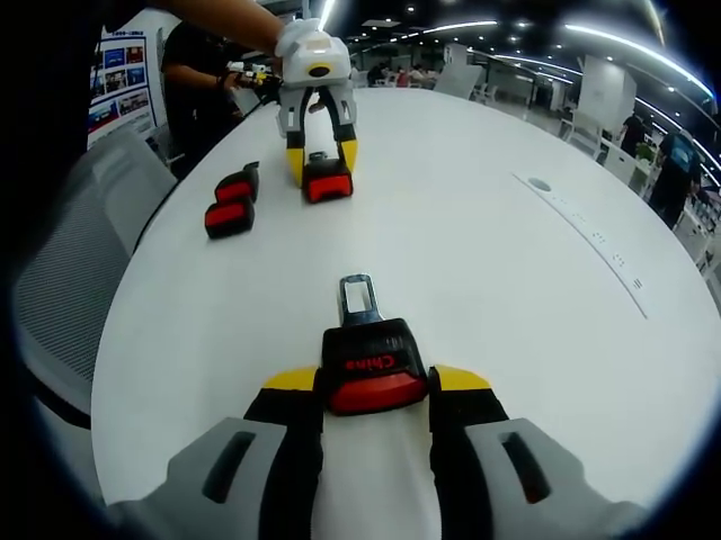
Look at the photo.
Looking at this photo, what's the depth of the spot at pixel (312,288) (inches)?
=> 6.6 in
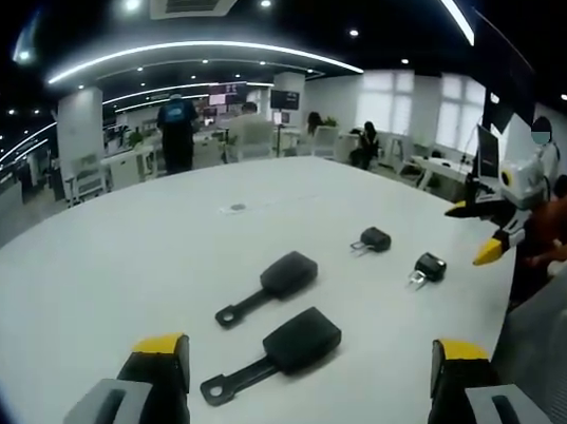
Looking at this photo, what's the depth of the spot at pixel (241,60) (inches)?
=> 181.5 in
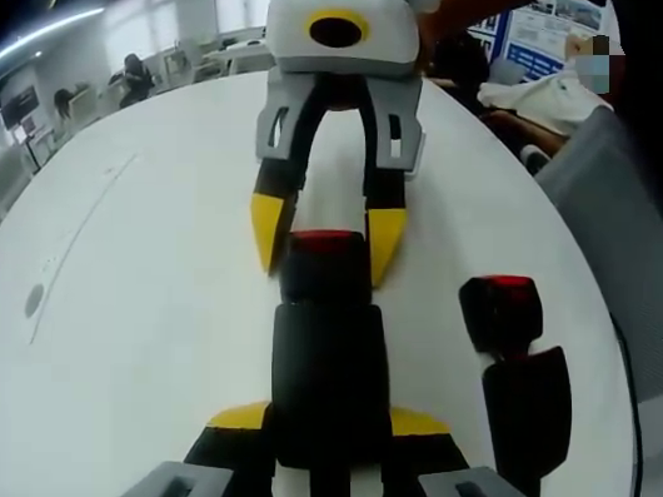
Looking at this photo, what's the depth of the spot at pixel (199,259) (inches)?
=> 6.7 in
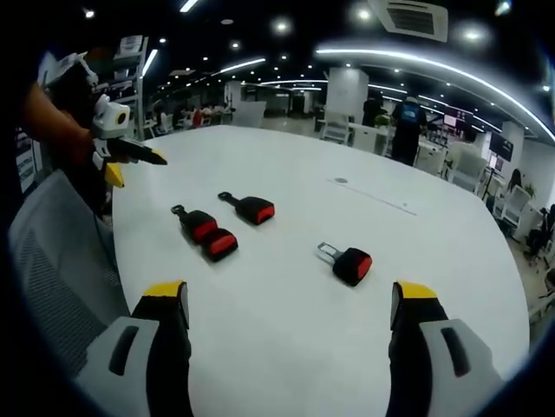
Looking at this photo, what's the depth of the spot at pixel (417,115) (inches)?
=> 79.8 in
